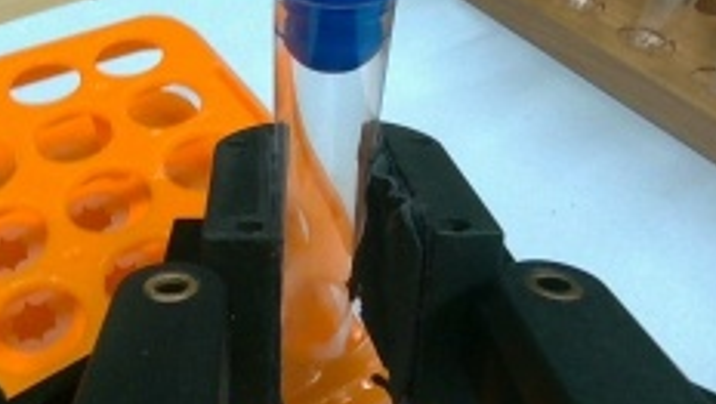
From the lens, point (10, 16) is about 28cm away.
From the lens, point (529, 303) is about 7cm away.
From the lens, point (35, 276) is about 12cm away.
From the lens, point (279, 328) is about 8cm away.
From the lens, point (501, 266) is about 8cm away.
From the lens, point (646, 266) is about 20cm away.
